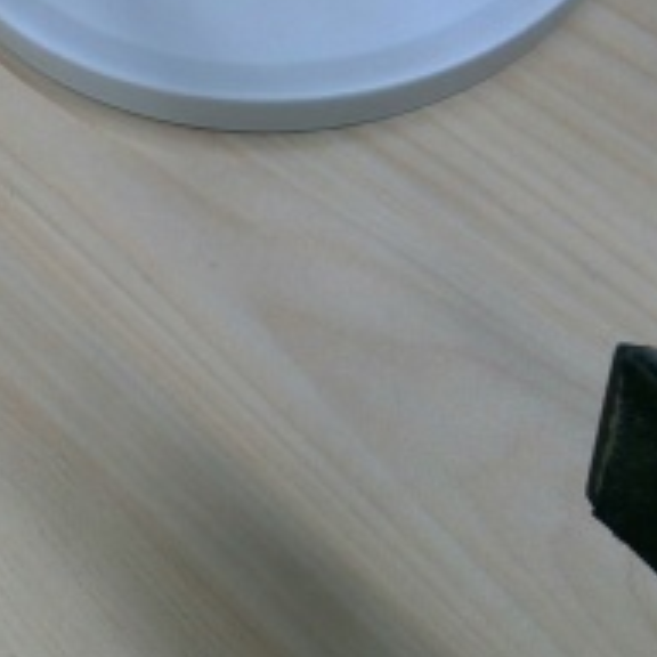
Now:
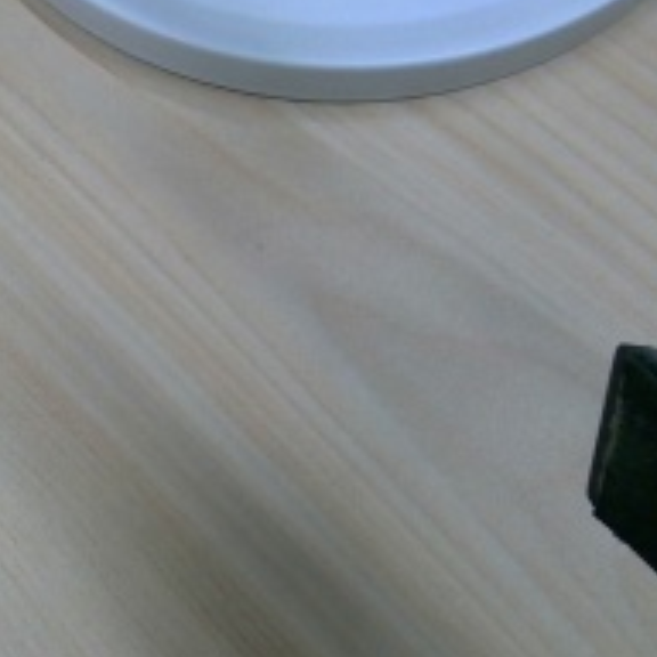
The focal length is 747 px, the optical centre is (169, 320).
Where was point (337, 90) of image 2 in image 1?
[278, 122]
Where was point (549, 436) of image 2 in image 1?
[483, 426]
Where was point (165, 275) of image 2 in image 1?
[127, 295]
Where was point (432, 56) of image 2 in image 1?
[361, 87]
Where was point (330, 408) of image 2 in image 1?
[281, 410]
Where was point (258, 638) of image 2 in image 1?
[221, 625]
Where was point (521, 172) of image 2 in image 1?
[449, 189]
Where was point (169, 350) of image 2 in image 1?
[132, 363]
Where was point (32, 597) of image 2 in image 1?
[10, 596]
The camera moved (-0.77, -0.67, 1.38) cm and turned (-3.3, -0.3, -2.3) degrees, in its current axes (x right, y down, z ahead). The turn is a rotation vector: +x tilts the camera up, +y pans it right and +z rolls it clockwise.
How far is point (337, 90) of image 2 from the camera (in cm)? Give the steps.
In image 1: (278, 122)
Lens distortion: small
With the camera's turn undone = (278, 122) rotated by (3.3, 0.3, 2.3) degrees = (293, 80)
Shift in x = 293 - 337 = -44 px
Pixels from centre = 293 - 169 = 124 px
Depth = (focal length * move right - pixels from centre * move ahead) / shift = (747 * (-0.77) - 124 * 1.38) / (-44) = (-575.19 - 171.12) / (-44) = -746.31 / (-44) = 17.0 cm
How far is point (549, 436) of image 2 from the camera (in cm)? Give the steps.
In image 1: (483, 426)
Lens distortion: small
With the camera's turn undone = (483, 426) rotated by (3.3, 0.3, 2.3) degrees = (482, 395)
Shift in x = 482 - 549 = -67 px
Pixels from centre = 482 - 169 = 313 px
Depth = (focal length * move right - pixels from centre * move ahead) / shift = (747 * (-0.77) - 313 * 1.38) / (-67) = (-575.19 - 431.94) / (-67) = -1007.13 / (-67) = 15.0 cm
